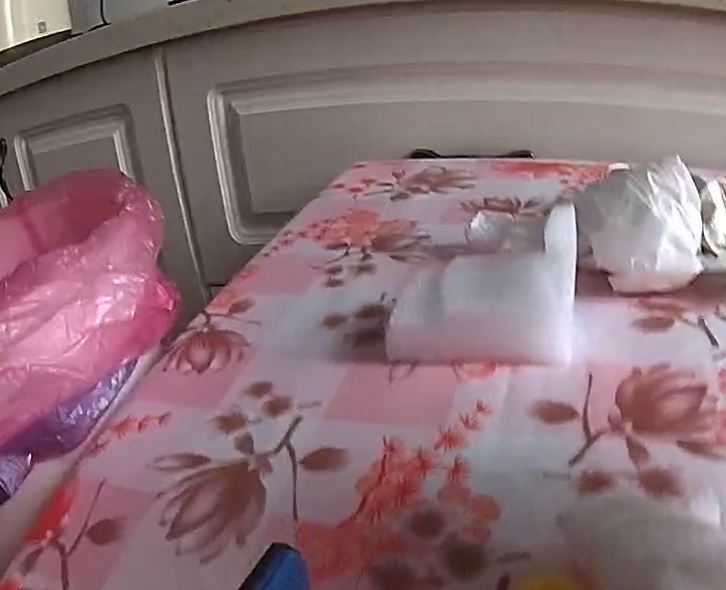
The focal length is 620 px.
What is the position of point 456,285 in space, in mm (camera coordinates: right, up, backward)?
(44, 4, -287)

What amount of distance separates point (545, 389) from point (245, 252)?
0.578 m

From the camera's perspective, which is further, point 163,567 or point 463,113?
point 463,113

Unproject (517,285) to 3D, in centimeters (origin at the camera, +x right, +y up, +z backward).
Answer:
(6.8, 0.5, -26.8)

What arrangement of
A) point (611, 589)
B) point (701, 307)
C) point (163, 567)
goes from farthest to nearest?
1. point (701, 307)
2. point (163, 567)
3. point (611, 589)

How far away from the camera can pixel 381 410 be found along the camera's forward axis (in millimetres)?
270

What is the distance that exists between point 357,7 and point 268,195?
245 mm

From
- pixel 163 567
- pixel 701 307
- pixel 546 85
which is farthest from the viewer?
pixel 546 85

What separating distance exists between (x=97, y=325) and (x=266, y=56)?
0.442 metres

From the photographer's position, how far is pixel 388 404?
10.74 inches

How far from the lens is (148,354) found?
351 millimetres

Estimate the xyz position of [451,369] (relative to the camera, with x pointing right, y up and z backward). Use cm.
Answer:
(4.2, -3.5, -28.9)

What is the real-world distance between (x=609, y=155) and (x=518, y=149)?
0.092 meters

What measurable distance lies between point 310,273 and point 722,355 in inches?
10.16

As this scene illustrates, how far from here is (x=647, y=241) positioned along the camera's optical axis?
300 millimetres

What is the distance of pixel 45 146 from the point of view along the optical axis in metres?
0.811

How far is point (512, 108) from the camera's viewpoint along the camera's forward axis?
1.947ft

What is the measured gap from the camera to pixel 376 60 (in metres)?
0.615

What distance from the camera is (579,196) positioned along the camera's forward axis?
0.334m

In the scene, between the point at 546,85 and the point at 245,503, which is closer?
the point at 245,503

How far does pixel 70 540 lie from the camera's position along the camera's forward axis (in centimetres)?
22.9

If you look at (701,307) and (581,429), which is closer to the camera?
(581,429)

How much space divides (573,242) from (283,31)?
48.1 cm
